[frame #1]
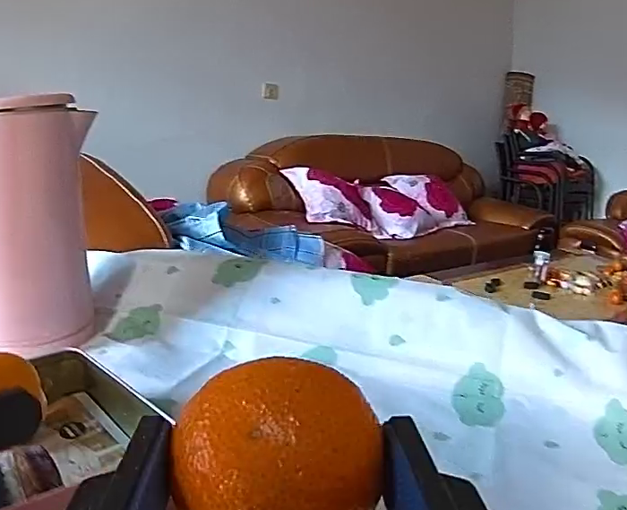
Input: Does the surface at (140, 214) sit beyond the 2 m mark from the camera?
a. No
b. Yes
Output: a
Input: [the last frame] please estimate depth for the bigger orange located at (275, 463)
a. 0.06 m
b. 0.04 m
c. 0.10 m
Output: c
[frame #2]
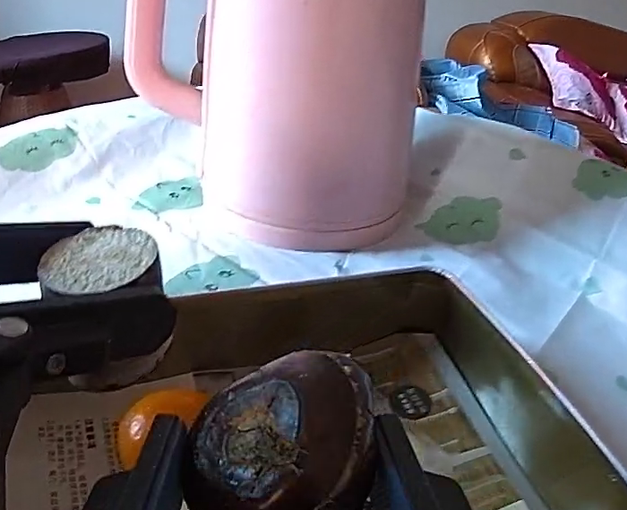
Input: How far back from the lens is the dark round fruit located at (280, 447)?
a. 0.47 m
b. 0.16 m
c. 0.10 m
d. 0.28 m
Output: c
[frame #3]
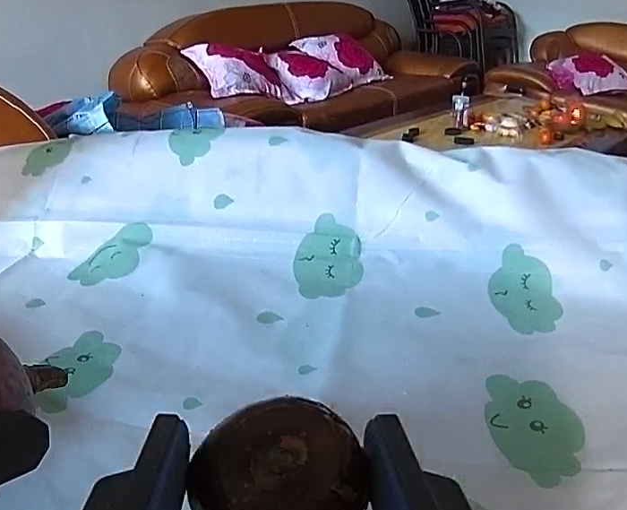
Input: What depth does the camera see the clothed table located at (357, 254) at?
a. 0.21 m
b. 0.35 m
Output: b
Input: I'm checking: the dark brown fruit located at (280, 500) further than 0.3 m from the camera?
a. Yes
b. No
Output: b
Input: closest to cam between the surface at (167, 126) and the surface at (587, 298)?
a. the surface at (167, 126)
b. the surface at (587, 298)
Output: b
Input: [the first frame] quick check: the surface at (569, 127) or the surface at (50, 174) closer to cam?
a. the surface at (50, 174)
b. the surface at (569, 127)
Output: a
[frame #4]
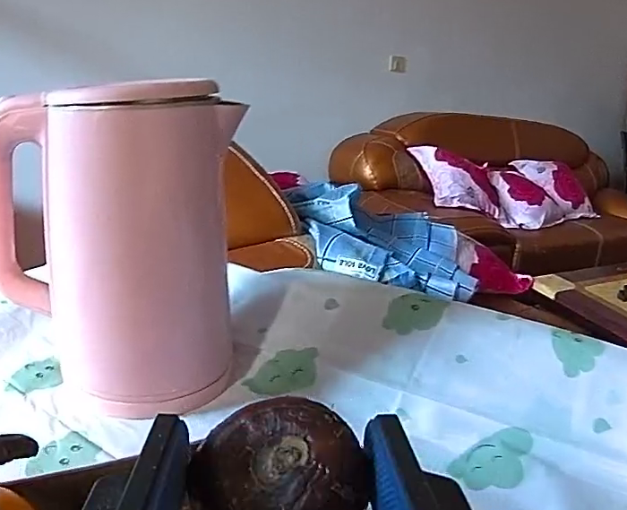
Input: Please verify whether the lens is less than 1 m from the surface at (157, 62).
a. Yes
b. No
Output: b
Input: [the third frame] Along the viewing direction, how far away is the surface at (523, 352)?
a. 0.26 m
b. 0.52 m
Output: a
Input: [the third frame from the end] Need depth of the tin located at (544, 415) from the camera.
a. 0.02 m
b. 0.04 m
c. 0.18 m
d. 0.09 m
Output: c
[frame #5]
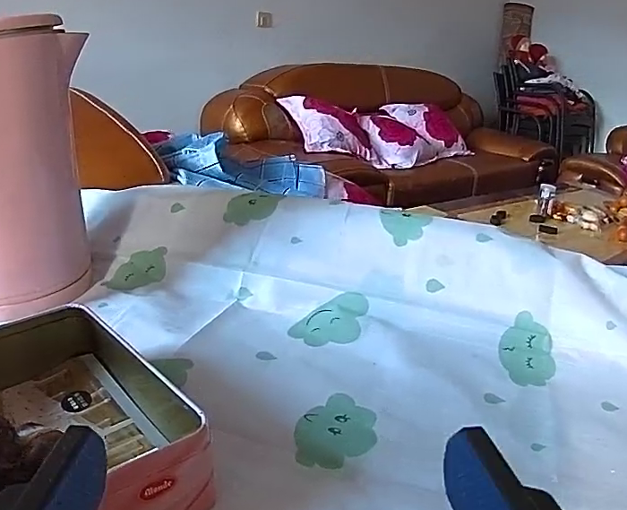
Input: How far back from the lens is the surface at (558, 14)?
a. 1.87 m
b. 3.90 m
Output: b
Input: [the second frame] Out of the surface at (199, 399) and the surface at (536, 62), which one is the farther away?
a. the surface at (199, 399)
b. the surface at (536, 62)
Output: b
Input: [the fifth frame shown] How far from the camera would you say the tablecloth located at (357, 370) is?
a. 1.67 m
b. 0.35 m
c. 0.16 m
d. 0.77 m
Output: b
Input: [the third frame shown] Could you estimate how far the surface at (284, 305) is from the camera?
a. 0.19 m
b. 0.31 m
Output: b
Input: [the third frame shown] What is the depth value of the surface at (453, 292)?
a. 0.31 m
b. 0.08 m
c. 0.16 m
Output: a
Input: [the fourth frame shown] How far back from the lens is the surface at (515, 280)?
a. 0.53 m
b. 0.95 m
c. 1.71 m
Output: c
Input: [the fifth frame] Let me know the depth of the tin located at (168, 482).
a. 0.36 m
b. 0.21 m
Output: b
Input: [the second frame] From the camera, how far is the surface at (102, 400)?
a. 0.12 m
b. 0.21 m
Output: b
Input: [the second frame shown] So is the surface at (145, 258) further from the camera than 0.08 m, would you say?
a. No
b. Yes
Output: b
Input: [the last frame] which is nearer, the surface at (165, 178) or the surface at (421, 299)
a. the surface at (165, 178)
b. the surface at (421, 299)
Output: b
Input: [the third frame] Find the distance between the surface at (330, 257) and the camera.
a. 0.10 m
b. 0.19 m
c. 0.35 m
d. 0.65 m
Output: c
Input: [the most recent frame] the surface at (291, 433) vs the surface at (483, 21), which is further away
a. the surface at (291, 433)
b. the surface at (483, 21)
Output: b
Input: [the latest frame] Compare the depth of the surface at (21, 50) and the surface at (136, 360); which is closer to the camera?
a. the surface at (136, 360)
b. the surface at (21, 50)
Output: a
